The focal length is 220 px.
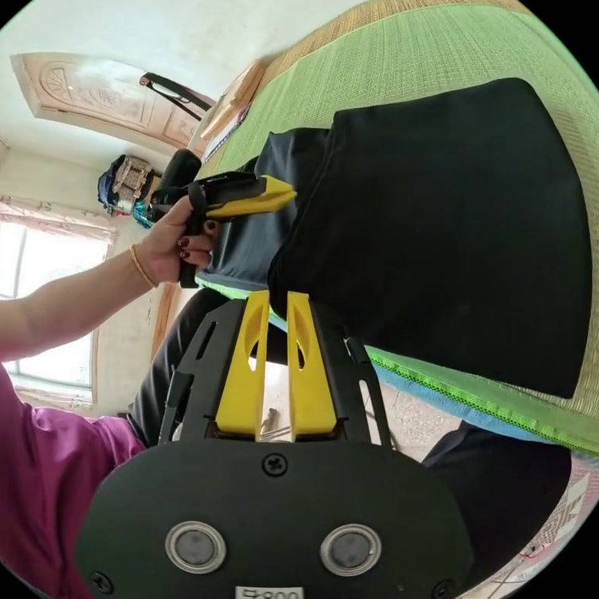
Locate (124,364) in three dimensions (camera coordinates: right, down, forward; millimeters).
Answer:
(-3395, 1282, 3244)

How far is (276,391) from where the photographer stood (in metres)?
1.327

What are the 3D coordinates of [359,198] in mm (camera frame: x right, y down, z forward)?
(80, -131, 261)

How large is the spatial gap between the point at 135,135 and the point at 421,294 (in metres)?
3.176

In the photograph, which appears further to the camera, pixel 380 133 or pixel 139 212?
pixel 139 212

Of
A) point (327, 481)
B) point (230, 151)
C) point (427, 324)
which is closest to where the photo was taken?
point (327, 481)

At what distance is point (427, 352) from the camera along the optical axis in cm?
18.6

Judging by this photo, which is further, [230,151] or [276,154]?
[230,151]

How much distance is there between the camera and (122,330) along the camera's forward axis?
315.6cm

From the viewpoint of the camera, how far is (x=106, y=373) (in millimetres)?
3005

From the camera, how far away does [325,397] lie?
0.070m

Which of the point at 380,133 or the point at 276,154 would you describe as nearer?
the point at 380,133

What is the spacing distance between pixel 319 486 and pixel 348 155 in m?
0.366

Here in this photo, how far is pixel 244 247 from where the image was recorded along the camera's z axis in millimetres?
449

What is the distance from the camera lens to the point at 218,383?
0.069 meters

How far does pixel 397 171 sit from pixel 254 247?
29.0 centimetres

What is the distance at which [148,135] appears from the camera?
5.663 feet

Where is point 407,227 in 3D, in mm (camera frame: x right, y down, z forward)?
(120, -78, 218)

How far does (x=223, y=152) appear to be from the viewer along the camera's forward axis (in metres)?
0.841

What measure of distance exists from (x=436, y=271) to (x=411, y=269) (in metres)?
0.026

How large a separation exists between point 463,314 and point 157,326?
14.753ft

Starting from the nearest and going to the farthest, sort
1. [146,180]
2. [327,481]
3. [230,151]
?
[327,481], [230,151], [146,180]

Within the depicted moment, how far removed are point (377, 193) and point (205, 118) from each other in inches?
60.47
